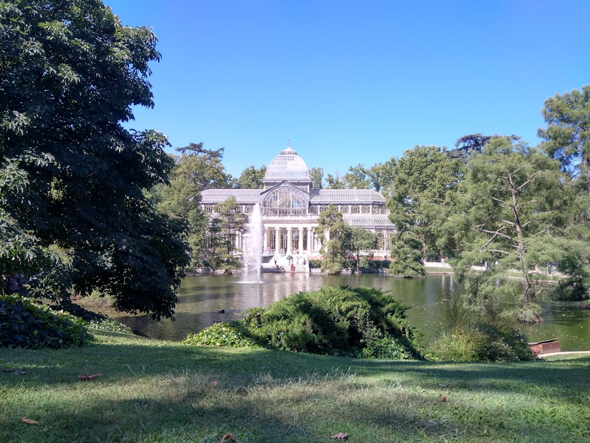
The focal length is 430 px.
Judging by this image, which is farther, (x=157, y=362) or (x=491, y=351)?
(x=491, y=351)

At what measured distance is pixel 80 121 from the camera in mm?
9672

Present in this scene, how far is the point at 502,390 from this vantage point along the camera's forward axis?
4.04 meters

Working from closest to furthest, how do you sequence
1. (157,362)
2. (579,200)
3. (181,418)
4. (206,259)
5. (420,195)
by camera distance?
(181,418), (157,362), (579,200), (206,259), (420,195)

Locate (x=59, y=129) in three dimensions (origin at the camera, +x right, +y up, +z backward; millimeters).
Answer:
(-5562, 2179, -10242)

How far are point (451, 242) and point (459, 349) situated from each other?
2962cm

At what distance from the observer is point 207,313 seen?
16938 millimetres

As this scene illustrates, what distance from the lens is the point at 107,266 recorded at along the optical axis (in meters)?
9.46

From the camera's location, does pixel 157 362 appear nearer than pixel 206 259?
Yes

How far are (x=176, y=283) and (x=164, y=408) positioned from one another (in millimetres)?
8568

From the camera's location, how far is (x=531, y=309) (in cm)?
1725

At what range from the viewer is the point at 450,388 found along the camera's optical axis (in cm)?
407

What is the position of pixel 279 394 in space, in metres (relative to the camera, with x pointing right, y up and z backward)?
(-0.13, -1.44, -3.63)

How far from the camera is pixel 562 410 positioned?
3428 mm

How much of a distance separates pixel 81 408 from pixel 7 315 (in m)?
3.75

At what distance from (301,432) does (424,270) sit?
36.3 meters

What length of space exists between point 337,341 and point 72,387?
543 centimetres

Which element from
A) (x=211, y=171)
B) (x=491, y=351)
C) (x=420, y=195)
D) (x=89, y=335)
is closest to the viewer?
(x=89, y=335)

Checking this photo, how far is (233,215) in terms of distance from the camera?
39375 millimetres

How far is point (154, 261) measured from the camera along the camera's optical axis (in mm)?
10570

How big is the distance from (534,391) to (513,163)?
17.5 meters

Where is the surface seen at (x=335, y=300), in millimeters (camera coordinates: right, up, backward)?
(814, -1598, -8742)

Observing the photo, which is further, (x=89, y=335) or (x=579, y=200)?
(x=579, y=200)
